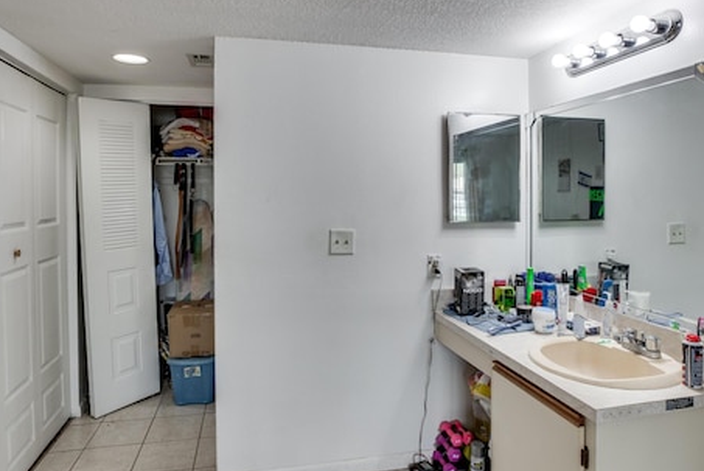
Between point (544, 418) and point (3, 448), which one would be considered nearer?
point (544, 418)

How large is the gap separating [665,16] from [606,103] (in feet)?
1.32

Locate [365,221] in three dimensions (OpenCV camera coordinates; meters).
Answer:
(0.07, -0.08, 2.15)

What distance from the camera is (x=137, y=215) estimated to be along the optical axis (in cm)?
282

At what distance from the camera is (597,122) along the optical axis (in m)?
1.90

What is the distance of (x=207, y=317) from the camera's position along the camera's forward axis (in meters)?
2.96

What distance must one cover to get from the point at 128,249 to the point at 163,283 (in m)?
0.43

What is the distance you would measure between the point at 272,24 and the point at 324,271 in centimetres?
116

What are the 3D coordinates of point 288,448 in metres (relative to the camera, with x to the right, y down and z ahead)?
(-0.31, 1.03, 2.18)

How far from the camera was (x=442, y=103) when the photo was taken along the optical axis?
7.21 feet

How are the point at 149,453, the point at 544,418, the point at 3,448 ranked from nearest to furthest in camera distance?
the point at 544,418 → the point at 3,448 → the point at 149,453

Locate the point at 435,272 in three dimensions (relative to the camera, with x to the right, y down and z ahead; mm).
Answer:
(430, 182, 2241)

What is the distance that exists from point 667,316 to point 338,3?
1.71m

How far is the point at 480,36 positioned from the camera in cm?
195

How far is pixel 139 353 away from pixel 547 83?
119 inches

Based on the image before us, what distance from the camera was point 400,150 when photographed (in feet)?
7.09

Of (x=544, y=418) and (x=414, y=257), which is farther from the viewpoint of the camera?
(x=414, y=257)

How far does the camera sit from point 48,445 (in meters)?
2.47

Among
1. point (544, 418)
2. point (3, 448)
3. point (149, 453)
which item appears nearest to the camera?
point (544, 418)

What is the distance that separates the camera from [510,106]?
2.31 meters

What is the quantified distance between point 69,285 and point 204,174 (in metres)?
1.15

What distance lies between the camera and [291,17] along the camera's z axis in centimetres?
171
